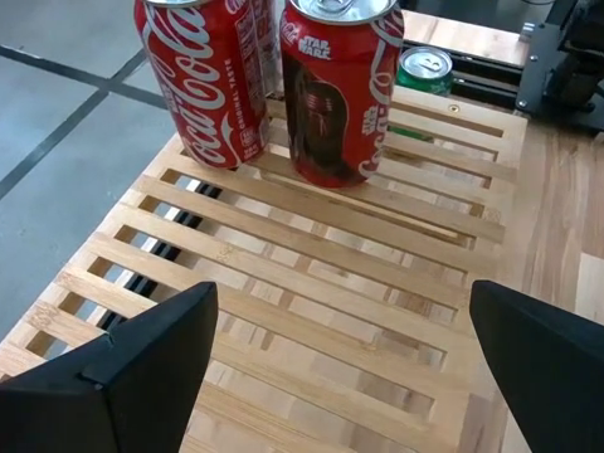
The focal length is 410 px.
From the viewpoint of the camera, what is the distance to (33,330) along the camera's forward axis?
239mm

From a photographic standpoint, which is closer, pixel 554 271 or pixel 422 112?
pixel 422 112

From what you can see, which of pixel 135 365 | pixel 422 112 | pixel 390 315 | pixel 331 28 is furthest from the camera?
pixel 422 112

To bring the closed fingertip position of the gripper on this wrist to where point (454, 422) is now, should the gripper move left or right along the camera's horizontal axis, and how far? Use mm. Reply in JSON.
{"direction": "right", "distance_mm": 65}

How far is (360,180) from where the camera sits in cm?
29.2

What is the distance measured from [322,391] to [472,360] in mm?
84

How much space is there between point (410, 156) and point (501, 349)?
241 mm

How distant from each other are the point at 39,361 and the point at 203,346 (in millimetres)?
190

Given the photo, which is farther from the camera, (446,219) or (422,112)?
(422,112)

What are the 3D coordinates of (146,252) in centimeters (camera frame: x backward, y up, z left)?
(-27.3, -1.7, 10.3)

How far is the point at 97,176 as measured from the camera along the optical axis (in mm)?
1633

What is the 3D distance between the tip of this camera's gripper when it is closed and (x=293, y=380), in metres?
0.13

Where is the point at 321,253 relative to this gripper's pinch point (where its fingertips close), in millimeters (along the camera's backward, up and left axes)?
(-158, 2, 0)

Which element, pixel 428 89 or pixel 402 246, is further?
pixel 428 89

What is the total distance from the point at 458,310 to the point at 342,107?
5.41 inches

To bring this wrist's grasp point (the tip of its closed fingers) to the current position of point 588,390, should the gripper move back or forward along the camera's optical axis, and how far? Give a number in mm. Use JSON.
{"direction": "back", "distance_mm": 42}

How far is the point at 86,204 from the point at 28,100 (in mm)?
771

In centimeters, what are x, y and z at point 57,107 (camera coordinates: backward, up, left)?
(-187.9, 54.4, 112.0)

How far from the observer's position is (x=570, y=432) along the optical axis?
0.07 metres

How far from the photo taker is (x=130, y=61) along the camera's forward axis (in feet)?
6.72

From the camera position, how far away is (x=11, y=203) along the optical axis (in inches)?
62.32

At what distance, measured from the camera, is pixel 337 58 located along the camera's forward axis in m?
0.21

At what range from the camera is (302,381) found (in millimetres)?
219

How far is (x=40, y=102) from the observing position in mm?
1901

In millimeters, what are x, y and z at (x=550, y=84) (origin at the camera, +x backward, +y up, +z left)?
(-537, 190, -334)

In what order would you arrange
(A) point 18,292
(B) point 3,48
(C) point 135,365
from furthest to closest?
(B) point 3,48 > (A) point 18,292 > (C) point 135,365

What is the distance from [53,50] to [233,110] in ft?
7.82
